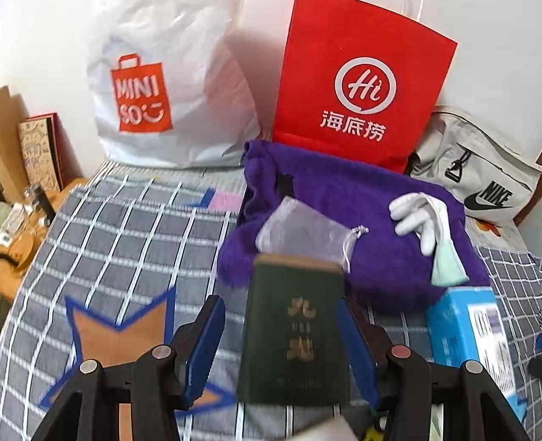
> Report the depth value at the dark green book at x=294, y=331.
around 171 mm
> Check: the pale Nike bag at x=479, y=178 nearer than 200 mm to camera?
no
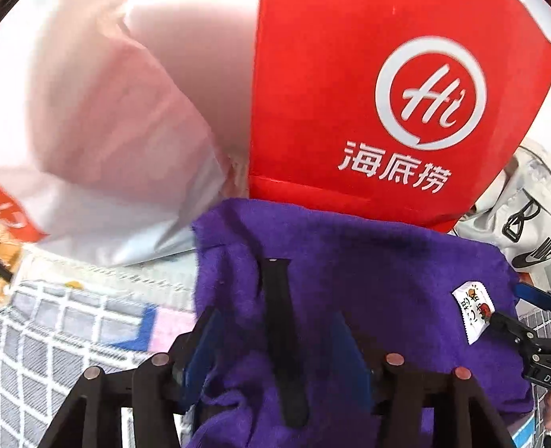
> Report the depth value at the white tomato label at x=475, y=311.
around 188 mm
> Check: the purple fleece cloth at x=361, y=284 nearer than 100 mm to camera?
no
